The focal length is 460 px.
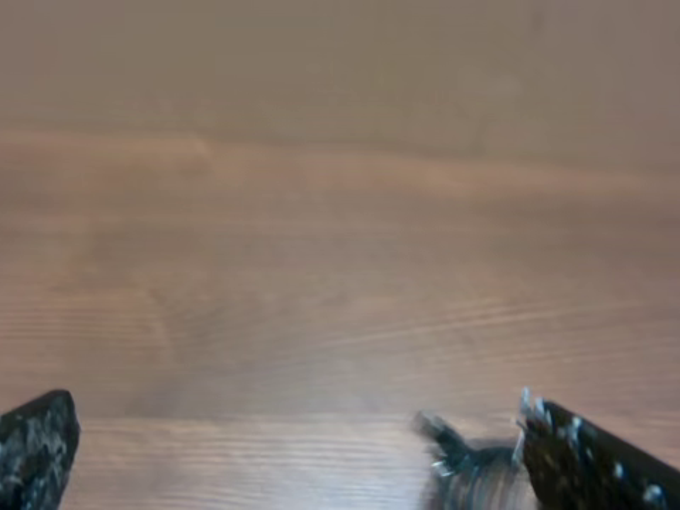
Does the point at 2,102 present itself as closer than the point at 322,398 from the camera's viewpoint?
No

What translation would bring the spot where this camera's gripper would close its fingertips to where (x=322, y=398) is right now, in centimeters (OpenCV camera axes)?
(-0.7, 8.4, 28.4)

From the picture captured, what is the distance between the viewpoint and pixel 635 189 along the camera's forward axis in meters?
0.669

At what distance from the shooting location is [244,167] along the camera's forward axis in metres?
0.561

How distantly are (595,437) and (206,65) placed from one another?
21.64 inches

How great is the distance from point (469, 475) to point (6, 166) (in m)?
0.566

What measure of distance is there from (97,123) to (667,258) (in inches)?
28.40

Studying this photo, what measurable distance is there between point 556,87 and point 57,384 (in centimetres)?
63.9

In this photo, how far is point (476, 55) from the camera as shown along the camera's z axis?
0.556 metres

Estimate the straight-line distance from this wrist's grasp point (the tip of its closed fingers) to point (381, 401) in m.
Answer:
0.307

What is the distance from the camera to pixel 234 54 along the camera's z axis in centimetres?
52.0

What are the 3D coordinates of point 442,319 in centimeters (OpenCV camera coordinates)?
(9.9, 6.3, 45.5)

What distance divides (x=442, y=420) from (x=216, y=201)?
32.4 cm

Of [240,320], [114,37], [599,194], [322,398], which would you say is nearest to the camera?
[322,398]

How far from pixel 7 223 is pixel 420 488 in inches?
18.03

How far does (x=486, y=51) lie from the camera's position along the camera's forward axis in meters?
0.553

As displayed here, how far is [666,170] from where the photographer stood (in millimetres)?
715

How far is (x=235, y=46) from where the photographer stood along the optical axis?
1.684 ft

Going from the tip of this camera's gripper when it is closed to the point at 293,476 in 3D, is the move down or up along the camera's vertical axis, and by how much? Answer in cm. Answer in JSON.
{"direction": "down", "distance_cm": 12.8}

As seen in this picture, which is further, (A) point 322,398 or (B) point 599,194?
(B) point 599,194

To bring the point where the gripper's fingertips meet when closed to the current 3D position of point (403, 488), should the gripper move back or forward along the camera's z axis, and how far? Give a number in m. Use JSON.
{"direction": "forward", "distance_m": 0.248}

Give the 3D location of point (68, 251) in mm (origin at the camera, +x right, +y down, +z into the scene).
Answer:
(-266, -3, 432)

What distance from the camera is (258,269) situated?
0.457 m

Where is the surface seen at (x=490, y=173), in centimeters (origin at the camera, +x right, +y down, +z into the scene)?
(20.2, -11.0, 63.7)

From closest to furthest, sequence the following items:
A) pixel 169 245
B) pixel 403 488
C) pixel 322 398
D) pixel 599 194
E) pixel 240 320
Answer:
pixel 403 488
pixel 322 398
pixel 240 320
pixel 169 245
pixel 599 194

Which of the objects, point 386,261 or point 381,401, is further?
point 386,261

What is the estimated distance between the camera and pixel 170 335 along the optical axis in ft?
1.285
